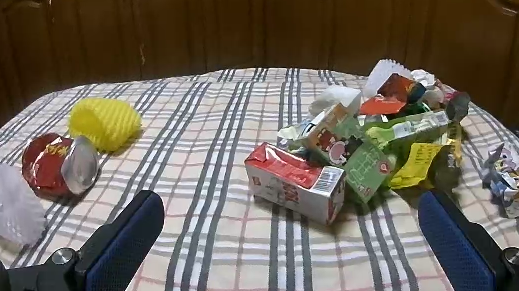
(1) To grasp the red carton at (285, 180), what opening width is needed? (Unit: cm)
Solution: Probably around 4.6 cm.
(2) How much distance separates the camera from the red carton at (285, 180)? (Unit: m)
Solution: About 0.252 m from the camera.
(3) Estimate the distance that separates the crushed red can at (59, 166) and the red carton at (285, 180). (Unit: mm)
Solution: My estimate is 236 mm.
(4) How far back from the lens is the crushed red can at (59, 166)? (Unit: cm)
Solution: It's about 25.3 cm away.
